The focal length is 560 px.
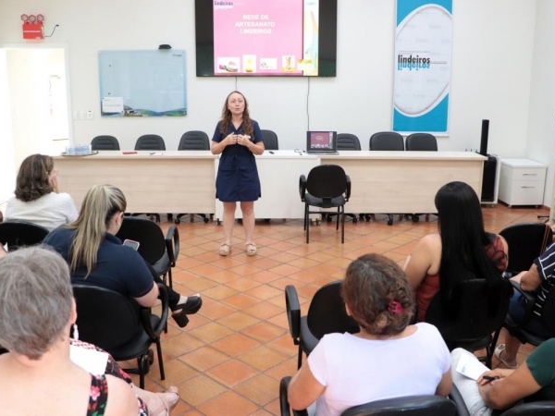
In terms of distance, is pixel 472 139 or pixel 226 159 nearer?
pixel 226 159

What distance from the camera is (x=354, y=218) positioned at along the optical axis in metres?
6.71

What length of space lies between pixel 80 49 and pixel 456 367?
7399 mm

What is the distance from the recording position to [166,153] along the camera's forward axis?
6.58 meters

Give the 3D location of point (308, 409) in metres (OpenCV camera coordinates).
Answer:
(0.11, 0.70, 1.96)

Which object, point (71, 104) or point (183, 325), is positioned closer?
point (183, 325)

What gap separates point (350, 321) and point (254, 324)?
1.43m

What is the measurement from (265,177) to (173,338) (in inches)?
119

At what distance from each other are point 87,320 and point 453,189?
5.52 feet

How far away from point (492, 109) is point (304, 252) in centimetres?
434

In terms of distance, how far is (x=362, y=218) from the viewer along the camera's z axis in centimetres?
684

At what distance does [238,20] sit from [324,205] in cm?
345

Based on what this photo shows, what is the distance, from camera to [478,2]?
7.82m

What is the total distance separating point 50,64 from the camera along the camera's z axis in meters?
12.7

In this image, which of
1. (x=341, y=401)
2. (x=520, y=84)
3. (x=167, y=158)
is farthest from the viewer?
(x=520, y=84)

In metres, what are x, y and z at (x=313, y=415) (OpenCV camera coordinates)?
(0.12, 0.71, 1.93)

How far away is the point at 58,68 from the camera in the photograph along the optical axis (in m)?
12.8

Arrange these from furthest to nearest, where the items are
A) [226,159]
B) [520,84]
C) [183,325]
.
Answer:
[520,84] > [226,159] > [183,325]

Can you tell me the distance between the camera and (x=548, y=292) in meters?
2.63

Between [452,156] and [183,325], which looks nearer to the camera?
[183,325]

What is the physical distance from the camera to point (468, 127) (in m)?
8.14

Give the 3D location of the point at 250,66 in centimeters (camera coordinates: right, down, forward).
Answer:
(-38, -199, 789)

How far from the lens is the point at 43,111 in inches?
398
